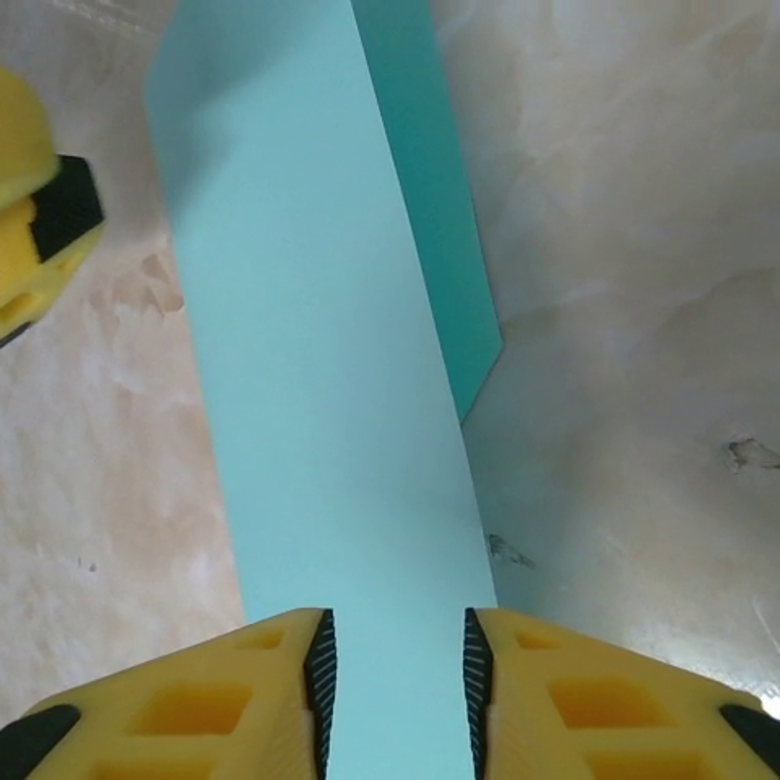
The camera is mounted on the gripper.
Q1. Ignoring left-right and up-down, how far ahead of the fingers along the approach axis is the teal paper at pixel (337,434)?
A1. 6 cm

